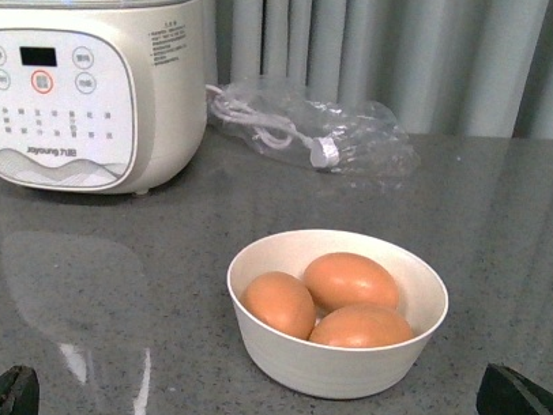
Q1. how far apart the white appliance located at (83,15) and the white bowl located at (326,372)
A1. ~31.2 cm

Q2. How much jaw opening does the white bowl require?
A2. ~10.8 cm

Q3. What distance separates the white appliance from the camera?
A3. ~40.1 cm

